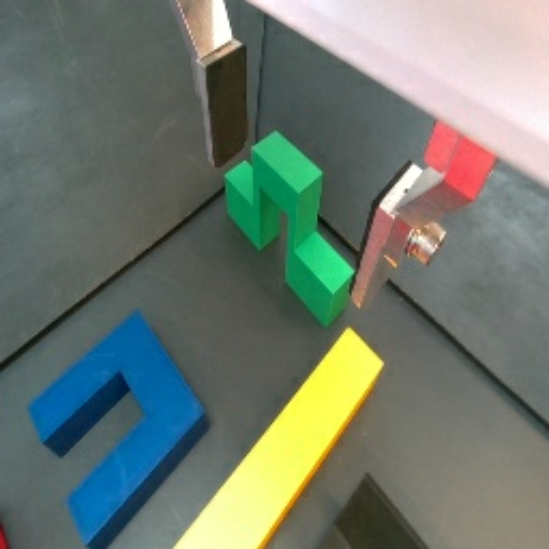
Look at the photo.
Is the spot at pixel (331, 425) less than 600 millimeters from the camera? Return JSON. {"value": true}
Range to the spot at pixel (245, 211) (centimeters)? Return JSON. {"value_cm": 36.5}
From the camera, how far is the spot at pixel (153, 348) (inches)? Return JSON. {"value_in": 11.2}
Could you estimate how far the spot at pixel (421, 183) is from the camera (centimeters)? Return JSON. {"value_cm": 11.0}
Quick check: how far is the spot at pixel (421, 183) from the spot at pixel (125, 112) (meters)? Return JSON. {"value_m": 0.327}
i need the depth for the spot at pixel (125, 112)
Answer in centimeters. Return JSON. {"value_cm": 34.7}
